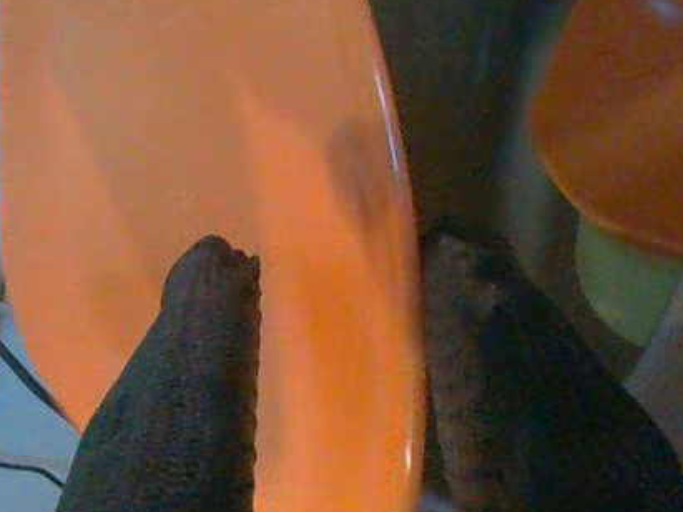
Depth estimate for point (112, 261), please. Measure in mm. No need to be exact.
The range from the camera to point (112, 261) is 216 millimetres.

Point (80, 256) nearer to the lens than point (243, 462)? Answer yes or no.
No.

Please determine whether point (592, 130) is closer to the camera than point (560, 389). Answer yes or no.
No.

How much more distant than point (78, 250) is point (592, 163) (mm)? No need to be exact.
Depth-wise, point (592, 163) exceeds point (78, 250) by 114 millimetres.

How far is point (112, 261) located from point (80, 256) (mm)? No need to be exact.
In the real scene, point (112, 261) and point (80, 256) are separated by 22 millimetres, point to point.

Give an estimate of the distance between point (560, 389) and point (78, 250). Measure in mm. No need to be exact.
Point (560, 389) and point (78, 250) are 196 millimetres apart.

